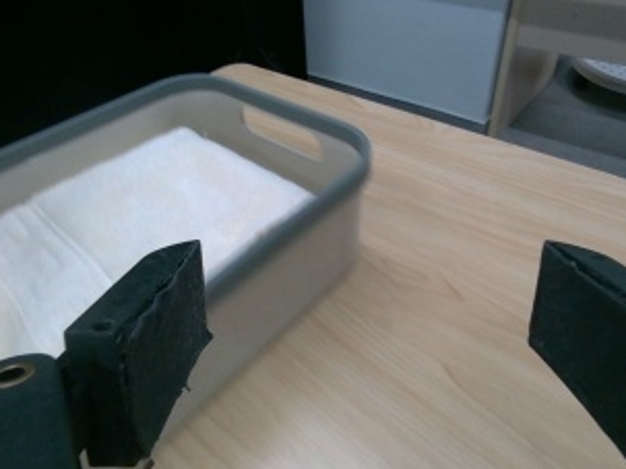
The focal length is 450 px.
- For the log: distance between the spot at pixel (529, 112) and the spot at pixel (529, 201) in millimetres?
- 1401 mm.
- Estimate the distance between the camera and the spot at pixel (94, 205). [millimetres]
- 284 mm.
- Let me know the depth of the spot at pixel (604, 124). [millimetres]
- 1441 mm.
